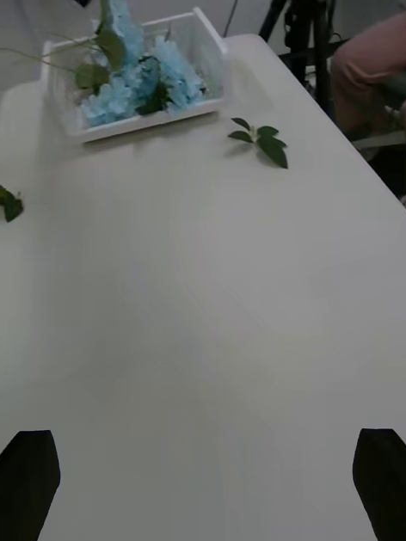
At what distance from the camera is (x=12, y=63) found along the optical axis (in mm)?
2064

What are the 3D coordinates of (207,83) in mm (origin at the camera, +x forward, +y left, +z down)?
(779, -11, -431)

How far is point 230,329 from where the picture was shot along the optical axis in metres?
0.438

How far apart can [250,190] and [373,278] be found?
245mm

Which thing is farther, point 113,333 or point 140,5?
point 140,5

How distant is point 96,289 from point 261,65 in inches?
27.93

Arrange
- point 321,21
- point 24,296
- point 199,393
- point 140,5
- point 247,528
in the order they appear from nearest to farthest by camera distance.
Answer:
point 247,528
point 199,393
point 24,296
point 321,21
point 140,5

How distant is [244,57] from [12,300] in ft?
2.674

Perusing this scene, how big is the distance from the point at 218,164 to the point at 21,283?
0.398m

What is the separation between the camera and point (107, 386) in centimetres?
40.9

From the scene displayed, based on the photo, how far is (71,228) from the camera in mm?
577

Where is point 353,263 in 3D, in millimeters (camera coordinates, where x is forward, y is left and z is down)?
(477, -211, -10)

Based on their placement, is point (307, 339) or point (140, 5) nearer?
point (307, 339)

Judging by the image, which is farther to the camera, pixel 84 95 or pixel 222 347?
pixel 84 95

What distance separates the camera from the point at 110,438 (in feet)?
1.229

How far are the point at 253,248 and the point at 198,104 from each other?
36.5 centimetres

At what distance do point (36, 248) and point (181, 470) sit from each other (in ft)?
1.347

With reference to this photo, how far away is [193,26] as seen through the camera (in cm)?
79.2

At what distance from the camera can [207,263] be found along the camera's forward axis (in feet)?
1.652

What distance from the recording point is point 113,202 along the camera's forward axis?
1.981ft

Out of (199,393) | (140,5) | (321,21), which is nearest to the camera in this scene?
(199,393)

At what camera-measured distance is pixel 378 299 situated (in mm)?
441

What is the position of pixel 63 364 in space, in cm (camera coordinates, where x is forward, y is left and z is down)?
(43.3, 18.1, 12.2)
